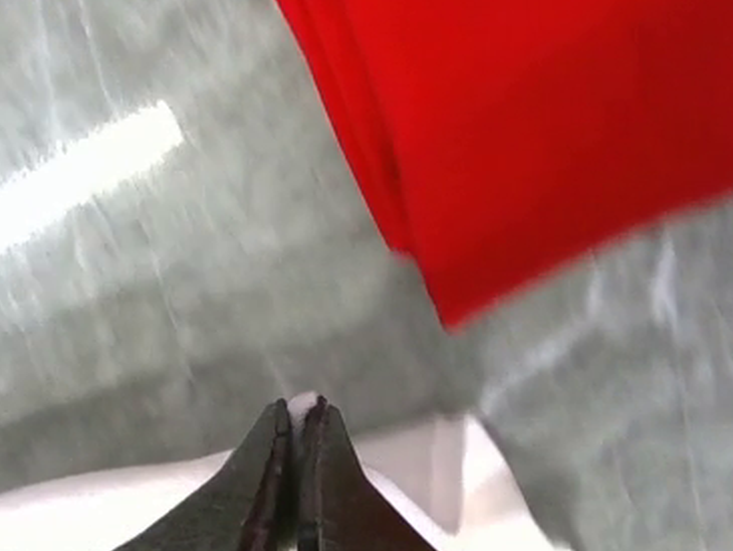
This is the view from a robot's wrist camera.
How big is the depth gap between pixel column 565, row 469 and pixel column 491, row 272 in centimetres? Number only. 3.2
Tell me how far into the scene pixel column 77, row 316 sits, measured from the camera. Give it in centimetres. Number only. 19.5
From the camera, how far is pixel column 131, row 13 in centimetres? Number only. 17.5
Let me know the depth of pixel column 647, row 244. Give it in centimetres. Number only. 18.7
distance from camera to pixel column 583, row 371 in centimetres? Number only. 19.6
